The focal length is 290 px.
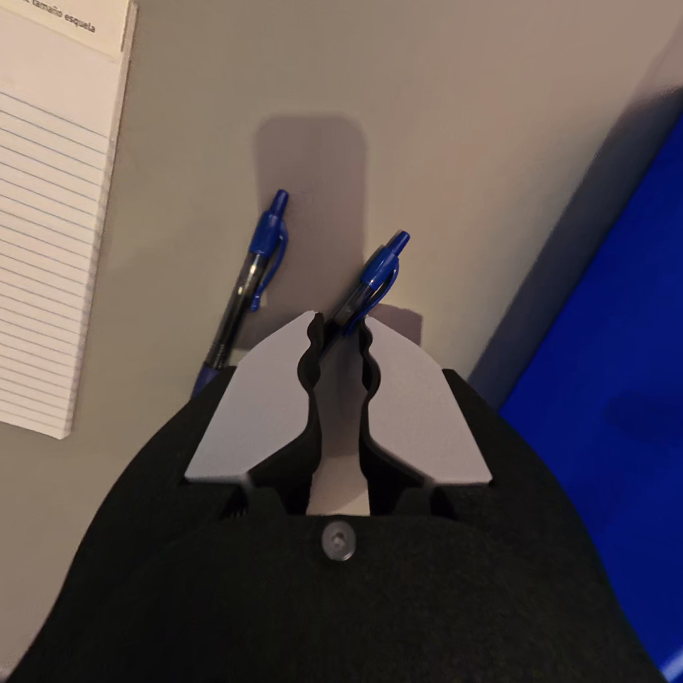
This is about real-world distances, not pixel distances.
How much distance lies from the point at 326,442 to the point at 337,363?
0.049m

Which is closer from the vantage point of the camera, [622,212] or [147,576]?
[147,576]

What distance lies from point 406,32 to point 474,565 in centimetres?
17.2

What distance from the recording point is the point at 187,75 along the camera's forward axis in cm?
11.6

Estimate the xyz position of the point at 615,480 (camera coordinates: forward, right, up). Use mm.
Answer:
(88, 85, -43)

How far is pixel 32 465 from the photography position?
16.6 centimetres

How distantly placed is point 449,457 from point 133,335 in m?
0.156

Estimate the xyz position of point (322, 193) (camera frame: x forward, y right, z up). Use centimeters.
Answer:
(12.9, -0.8, 6.7)

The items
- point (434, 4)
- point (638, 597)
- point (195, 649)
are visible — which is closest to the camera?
point (195, 649)

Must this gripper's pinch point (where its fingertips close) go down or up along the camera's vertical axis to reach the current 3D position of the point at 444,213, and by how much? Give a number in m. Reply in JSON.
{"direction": "up", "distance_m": 0.049}

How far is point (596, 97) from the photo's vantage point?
12.0 centimetres

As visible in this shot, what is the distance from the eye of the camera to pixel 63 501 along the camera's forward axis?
6.80 inches

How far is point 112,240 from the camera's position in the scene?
133 mm

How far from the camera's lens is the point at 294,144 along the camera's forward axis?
0.406 feet

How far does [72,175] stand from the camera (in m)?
0.125

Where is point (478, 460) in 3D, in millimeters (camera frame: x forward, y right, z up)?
(66, 32, -27)

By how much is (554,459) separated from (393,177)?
0.134 meters

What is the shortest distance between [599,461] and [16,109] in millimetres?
259

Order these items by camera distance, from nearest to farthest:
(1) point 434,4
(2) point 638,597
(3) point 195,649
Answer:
(3) point 195,649 < (2) point 638,597 < (1) point 434,4

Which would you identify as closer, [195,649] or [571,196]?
[195,649]

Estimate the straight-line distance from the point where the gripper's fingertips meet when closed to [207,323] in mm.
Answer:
67

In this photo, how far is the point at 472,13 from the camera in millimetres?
112

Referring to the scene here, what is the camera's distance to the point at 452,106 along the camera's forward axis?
0.120 meters

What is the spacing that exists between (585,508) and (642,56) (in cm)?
17.7

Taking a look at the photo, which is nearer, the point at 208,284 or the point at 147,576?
the point at 147,576

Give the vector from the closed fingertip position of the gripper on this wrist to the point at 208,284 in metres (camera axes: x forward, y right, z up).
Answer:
(-0.003, -0.064, 0.017)

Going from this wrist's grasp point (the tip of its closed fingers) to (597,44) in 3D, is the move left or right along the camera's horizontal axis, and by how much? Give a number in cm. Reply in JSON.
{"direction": "right", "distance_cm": 10.3}
